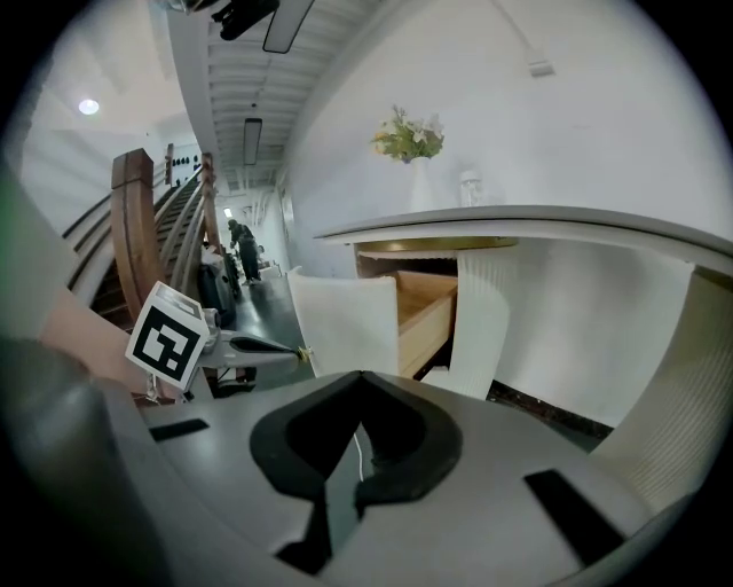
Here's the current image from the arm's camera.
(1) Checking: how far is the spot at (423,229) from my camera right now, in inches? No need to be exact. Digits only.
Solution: 7
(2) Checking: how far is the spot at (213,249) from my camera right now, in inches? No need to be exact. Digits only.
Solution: 66
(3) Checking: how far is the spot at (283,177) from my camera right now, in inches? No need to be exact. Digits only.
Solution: 104
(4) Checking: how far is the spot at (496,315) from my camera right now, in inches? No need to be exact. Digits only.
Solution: 11
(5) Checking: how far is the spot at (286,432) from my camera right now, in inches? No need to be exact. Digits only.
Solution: 2
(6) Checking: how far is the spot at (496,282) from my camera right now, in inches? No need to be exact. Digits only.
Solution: 10
